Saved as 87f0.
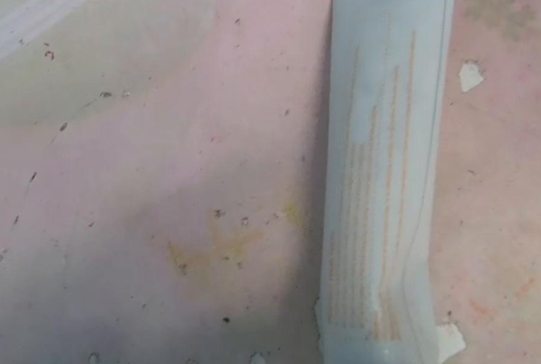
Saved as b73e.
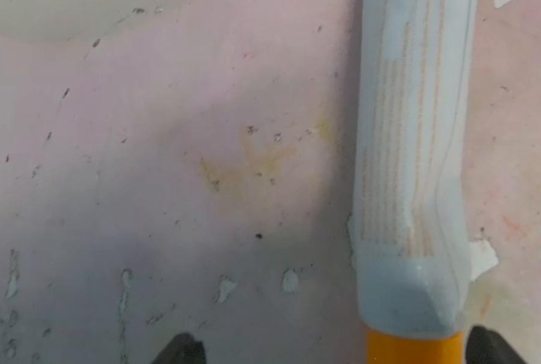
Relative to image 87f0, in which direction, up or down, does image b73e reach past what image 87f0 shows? Down
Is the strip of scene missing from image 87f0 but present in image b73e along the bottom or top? Bottom
